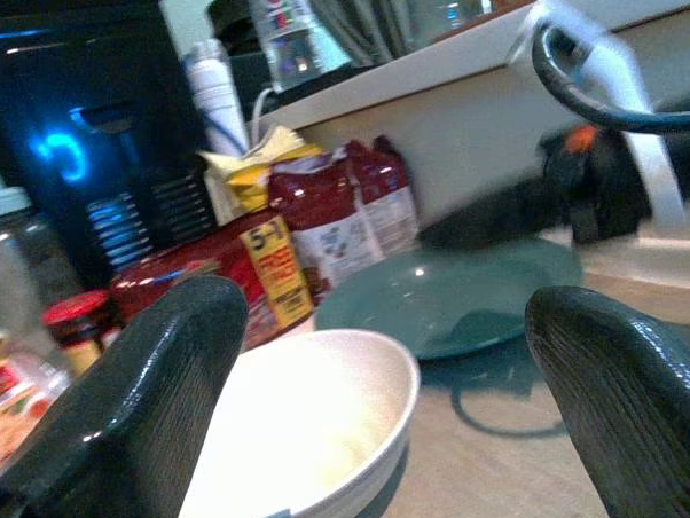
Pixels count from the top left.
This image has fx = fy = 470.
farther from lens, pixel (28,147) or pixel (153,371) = pixel (28,147)
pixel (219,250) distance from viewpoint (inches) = 18.1
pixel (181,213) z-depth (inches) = 24.8
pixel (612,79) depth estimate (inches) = 7.1
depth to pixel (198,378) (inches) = 3.1
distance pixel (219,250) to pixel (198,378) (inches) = 15.5
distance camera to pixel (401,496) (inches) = 9.9
